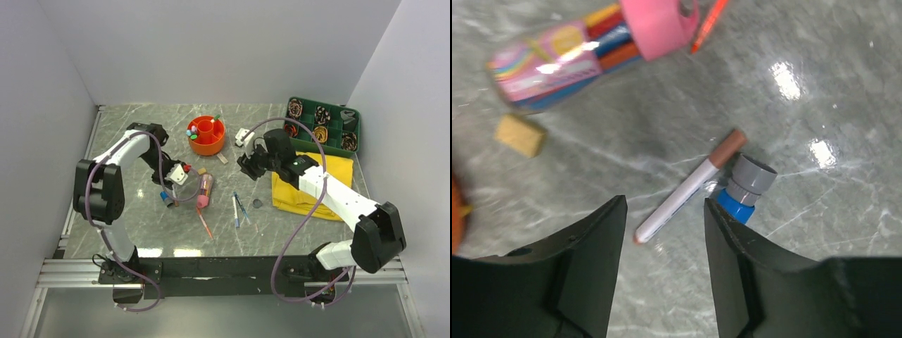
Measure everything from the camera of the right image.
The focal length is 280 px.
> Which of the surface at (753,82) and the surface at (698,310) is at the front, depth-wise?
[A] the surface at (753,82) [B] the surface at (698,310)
A
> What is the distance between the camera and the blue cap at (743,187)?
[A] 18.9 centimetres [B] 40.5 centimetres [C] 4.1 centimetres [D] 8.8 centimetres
A
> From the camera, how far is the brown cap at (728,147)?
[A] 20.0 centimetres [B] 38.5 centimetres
A
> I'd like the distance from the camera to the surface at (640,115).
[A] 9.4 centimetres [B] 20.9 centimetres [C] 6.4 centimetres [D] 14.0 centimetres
B
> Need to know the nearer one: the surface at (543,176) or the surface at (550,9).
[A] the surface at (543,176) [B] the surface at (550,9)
B
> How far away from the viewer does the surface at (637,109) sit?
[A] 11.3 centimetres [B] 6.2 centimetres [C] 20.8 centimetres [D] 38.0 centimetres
C
